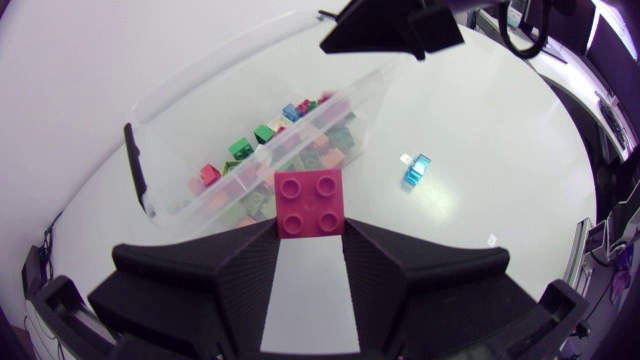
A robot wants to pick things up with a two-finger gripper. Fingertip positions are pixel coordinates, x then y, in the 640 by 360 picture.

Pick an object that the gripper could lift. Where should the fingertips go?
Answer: [[402, 164], [427, 179]]

